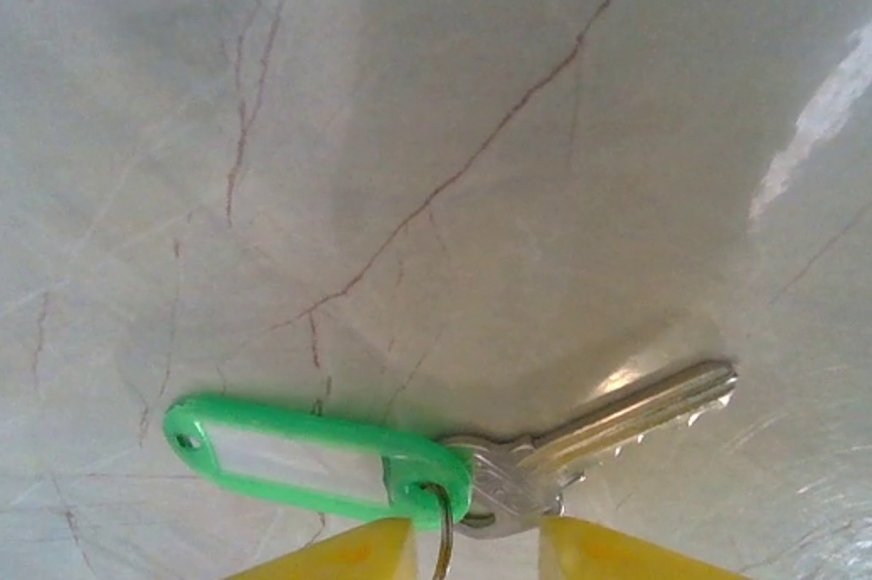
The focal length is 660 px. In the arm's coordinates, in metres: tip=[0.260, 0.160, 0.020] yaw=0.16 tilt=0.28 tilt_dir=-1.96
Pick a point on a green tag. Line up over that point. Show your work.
Green tag: at (258, 449)
Where the gripper would land: (483, 500)
Error right in the picture ~ -0.035 m
Error up in the picture ~ 0.005 m
Picture right, in the arm's axes = (cos(yaw), sin(yaw)) = (cos(0.16), sin(0.16)) = (0.987, 0.159)
Picture up, in the arm's axes = (-sin(yaw), cos(yaw)) = (-0.159, 0.987)
Move = error right * picture right + error up * picture up = -0.035 * (0.987, 0.159) + 0.005 * (-0.159, 0.987) = (-0.035, -0.001) m
New position = tip + move = (0.260, 0.160) + (-0.035, -0.001) = (0.225, 0.159) m
Distance to move = sqrt((-0.035)**2 + (-0.001)**2) = 0.035 m
Already lined up (within 0.02 m)? 0.035 >= 0.02, so no
